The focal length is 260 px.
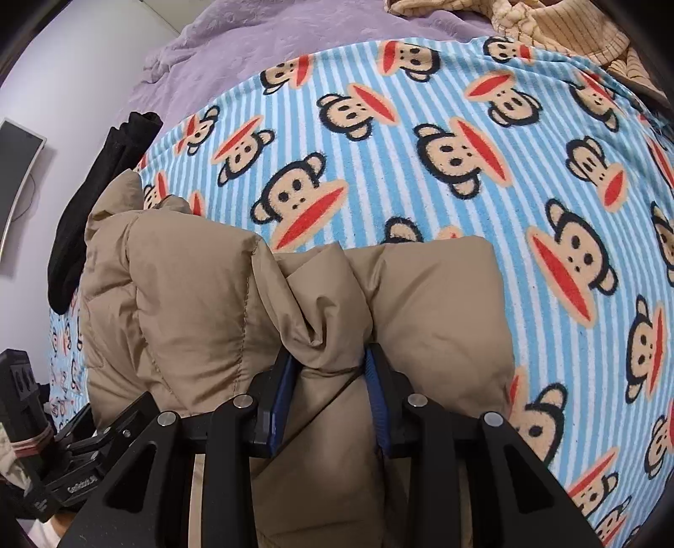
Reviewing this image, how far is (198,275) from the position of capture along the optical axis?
115 millimetres

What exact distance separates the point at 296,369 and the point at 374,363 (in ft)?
0.10

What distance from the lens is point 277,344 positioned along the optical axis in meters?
0.11

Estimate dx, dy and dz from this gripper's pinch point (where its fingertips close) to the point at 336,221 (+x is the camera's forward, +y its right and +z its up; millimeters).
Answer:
(30, 3, 78)

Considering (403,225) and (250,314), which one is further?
(403,225)

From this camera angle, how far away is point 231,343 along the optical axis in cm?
11.0

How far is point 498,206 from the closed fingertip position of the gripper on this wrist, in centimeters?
13.6

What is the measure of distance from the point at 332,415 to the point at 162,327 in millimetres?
96

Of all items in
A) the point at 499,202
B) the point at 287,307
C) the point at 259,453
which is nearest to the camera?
the point at 259,453

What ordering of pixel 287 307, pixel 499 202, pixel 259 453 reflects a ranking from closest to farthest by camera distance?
pixel 259 453, pixel 287 307, pixel 499 202

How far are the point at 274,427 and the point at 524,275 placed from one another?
0.15 m

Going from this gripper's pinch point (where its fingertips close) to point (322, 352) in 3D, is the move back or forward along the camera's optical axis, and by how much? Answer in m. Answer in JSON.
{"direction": "back", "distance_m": 0.028}

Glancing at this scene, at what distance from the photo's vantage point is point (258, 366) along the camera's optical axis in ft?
0.35

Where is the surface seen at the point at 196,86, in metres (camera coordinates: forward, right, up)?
(0.362, -0.282, 0.419)

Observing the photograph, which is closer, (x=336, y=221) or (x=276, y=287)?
(x=276, y=287)

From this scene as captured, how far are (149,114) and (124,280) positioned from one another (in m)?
0.48

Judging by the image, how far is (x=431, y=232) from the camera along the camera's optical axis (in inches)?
5.64

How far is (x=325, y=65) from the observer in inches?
7.18

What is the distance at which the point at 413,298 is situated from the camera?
11.0cm

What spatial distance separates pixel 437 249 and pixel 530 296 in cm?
6.9

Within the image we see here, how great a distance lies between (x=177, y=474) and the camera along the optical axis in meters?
0.05

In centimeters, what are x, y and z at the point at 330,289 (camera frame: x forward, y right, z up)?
(10.7, 0.0, -0.1)

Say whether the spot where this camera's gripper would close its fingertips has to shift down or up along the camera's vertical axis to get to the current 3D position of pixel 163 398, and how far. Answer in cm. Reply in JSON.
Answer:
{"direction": "down", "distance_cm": 2.6}

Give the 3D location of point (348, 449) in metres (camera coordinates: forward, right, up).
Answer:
(0.088, 0.007, -0.064)

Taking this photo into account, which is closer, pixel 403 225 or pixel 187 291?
pixel 187 291

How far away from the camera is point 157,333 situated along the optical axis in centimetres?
11.4
